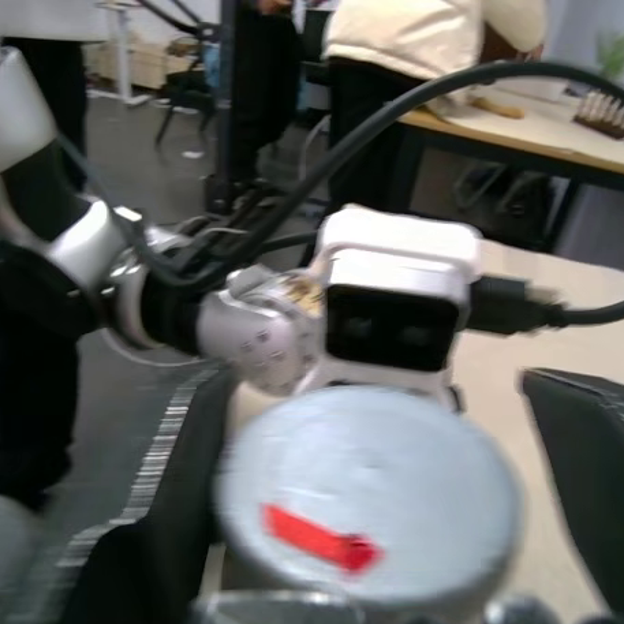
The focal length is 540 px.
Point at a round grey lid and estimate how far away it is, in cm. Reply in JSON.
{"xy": [372, 463], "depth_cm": 8.1}
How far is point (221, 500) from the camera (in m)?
0.08
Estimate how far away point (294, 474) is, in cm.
7.9
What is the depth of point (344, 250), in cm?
15.7
